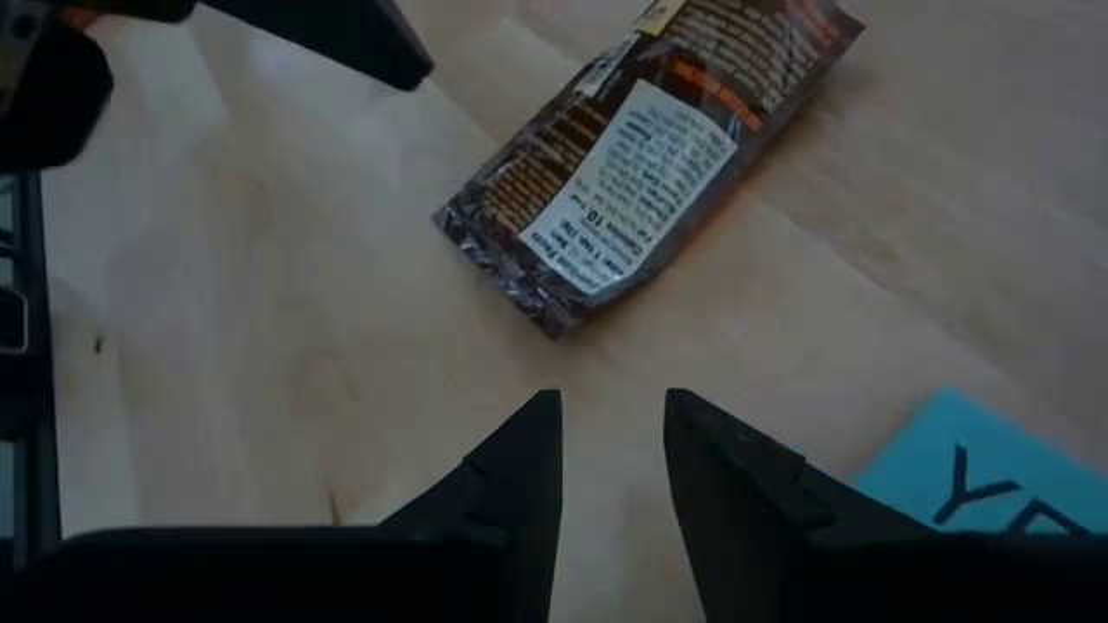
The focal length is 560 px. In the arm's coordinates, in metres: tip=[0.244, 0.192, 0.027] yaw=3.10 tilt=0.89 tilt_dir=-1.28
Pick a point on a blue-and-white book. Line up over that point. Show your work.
Blue-and-white book: pixel (987, 476)
Going straight down, the gripper lands at: (652, 448)
Error right in the image ≈ 0.066 m
Error up in the image ≈ -0.012 m
Image right, in the arm's axes = (cos(yaw), sin(yaw)) = (cos(3.10), sin(3.10)) = (-0.999, 0.042)
Image up, in the arm's axes = (-sin(yaw), cos(yaw)) = (-0.042, -0.999)
Move = error right × image right + error up × image up = 0.066 × (-0.999, 0.042) + (-0.012) × (-0.042, -0.999) = (-0.065, 0.015) m
Goal = tip + move = (0.244, 0.192) + (-0.065, 0.015) = (0.179, 0.207) m
Length of the move = √((-0.065)² + 0.015²) = 0.067 m
Already lined up (within 0.02 m)? 0.067 ≥ 0.02, so no
